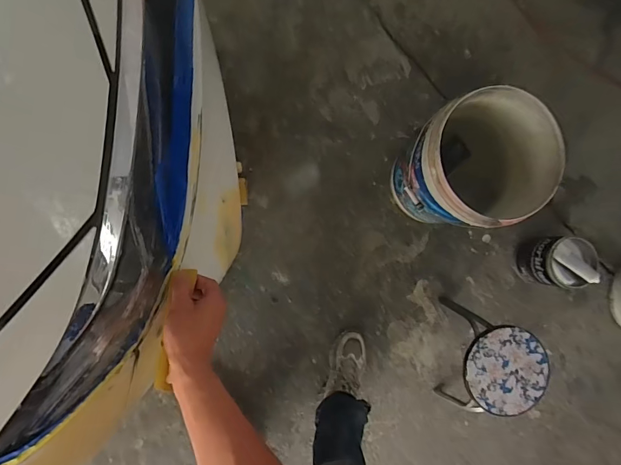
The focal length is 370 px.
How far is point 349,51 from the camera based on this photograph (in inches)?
44.65

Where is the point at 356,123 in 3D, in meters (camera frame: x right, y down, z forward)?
(0.139, -0.328, 1.128)

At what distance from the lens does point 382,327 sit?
3.763ft

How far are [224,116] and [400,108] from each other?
697 mm

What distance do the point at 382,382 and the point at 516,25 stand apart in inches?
47.80

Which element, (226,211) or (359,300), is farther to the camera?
(359,300)

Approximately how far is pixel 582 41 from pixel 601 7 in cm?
26.0

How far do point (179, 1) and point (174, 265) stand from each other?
0.387 metres

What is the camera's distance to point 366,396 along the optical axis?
3.722ft

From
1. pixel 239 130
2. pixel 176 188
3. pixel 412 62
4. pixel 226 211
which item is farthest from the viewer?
pixel 412 62

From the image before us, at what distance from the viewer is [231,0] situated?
1.092m

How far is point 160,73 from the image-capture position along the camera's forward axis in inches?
20.39

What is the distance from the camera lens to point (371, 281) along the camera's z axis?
1.141 metres

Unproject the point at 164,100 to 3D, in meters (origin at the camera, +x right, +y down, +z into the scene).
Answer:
(-0.199, -0.180, 0.511)

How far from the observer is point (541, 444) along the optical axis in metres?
1.219

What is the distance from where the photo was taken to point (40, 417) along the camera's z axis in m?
0.361

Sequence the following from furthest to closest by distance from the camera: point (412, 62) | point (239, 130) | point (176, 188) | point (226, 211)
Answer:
point (412, 62), point (239, 130), point (226, 211), point (176, 188)

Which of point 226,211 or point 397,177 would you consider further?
point 397,177

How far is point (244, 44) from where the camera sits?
1115mm

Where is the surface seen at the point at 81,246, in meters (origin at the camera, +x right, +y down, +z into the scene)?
(-0.214, 0.013, 0.351)

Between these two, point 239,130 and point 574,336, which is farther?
point 574,336

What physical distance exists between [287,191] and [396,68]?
0.497 metres

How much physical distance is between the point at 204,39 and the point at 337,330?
85.6 cm
